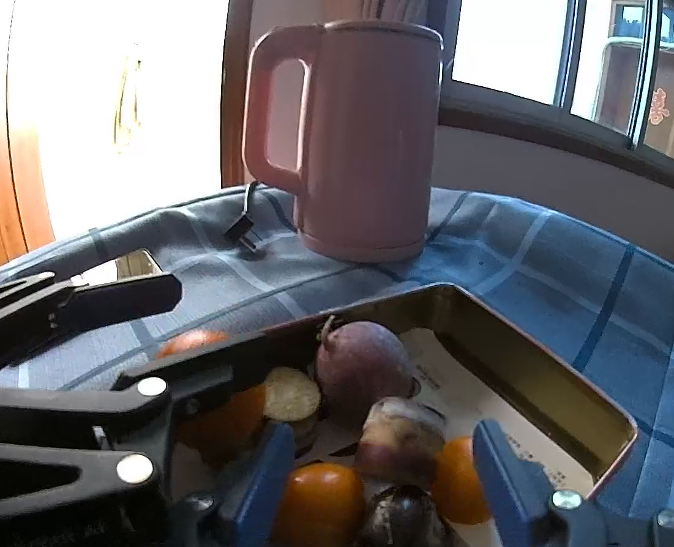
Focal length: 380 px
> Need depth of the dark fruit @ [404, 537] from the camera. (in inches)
3.8 inches
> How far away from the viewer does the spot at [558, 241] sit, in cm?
33.2 centimetres
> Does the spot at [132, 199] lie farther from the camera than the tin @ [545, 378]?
yes
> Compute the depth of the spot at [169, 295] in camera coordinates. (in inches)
6.3 inches
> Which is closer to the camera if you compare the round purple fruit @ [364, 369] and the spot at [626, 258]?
the round purple fruit @ [364, 369]
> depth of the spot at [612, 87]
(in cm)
117.6 centimetres
